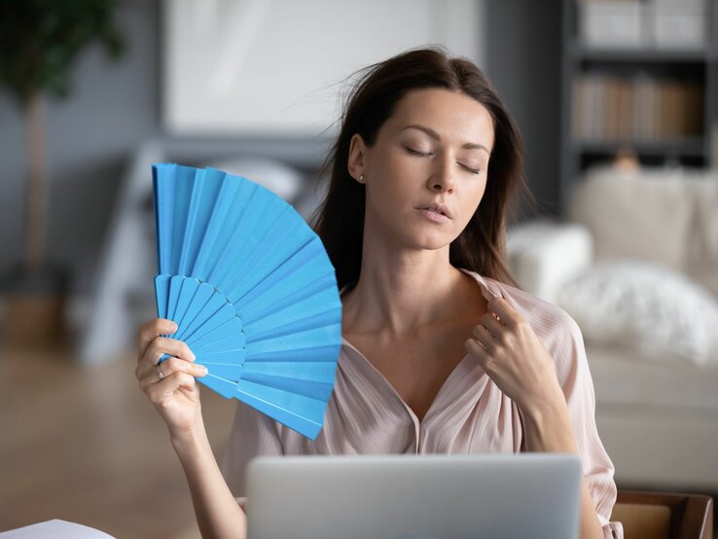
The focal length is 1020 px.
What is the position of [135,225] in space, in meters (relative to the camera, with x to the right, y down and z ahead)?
(-1.17, -0.23, 5.34)

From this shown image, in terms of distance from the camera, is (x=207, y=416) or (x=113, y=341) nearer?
(x=207, y=416)

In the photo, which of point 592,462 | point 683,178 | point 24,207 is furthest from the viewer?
point 24,207

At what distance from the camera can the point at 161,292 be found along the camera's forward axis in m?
1.08

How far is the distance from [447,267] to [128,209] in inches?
164

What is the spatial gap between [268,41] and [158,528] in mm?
3601

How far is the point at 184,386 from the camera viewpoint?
3.64 feet

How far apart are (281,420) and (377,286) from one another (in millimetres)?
292

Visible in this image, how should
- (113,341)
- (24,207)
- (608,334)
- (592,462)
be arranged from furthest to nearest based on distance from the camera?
(24,207)
(113,341)
(608,334)
(592,462)

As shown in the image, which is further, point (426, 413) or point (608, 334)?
point (608, 334)

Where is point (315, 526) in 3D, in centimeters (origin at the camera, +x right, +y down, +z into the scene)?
(-4, 22, 89)

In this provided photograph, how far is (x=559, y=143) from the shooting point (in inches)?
223

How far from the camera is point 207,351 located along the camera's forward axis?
1113 millimetres

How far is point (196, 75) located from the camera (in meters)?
5.86

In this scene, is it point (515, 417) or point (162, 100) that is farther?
point (162, 100)

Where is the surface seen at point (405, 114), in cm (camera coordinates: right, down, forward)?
(6, -19, 128)

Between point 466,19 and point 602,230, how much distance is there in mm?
2094

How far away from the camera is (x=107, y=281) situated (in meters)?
5.13

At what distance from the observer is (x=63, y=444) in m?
3.70

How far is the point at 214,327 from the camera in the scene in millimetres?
1113

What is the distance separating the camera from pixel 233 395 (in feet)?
3.63

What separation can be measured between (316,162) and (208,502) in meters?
4.60

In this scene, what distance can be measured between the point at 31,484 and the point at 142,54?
3324 millimetres
